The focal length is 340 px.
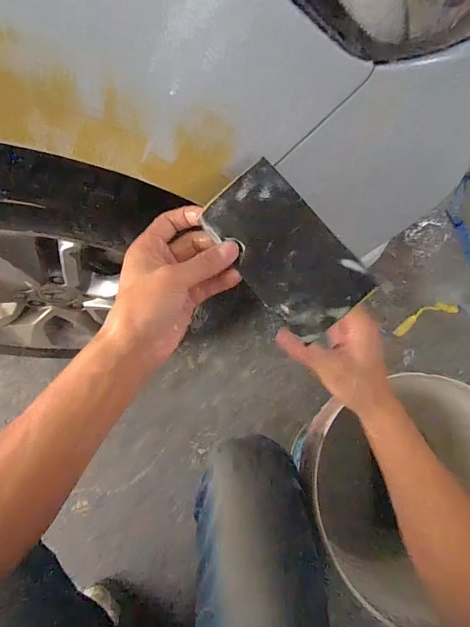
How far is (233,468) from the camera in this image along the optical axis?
0.397m

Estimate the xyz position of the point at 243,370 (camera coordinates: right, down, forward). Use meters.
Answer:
(0.022, 0.141, 0.836)

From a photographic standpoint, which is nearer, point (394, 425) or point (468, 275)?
point (394, 425)

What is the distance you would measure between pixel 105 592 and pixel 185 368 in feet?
1.544

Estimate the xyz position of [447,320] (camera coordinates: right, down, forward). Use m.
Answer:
(0.558, 0.018, 0.886)

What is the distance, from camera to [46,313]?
2.093ft

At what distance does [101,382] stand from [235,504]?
248 millimetres

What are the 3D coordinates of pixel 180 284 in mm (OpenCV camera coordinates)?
(-40, -21, 248)

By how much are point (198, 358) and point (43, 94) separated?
0.683 metres

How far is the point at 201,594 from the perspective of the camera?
40.2 centimetres

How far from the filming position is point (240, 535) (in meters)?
0.385

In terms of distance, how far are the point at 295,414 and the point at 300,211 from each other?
0.576m

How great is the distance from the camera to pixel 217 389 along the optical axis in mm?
837

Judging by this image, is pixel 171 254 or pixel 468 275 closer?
pixel 171 254

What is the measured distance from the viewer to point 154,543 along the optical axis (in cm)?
73.6

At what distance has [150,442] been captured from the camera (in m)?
0.794

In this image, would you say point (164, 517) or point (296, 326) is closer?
point (296, 326)

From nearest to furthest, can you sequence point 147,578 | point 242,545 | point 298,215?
point 298,215 < point 242,545 < point 147,578

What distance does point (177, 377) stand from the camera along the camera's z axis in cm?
84.0

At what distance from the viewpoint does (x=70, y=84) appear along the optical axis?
0.717 ft

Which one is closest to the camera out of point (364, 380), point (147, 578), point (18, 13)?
point (18, 13)

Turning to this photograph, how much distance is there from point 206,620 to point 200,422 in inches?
17.42

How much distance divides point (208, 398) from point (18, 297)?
0.464 m
